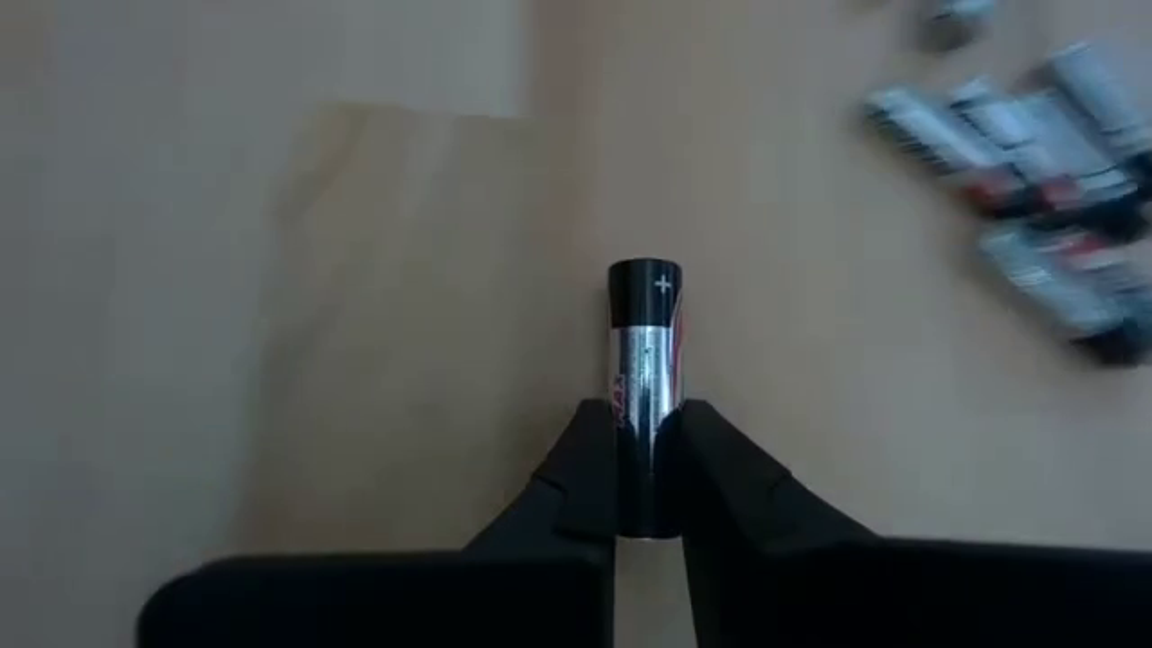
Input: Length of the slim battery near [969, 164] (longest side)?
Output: 4.2 centimetres.
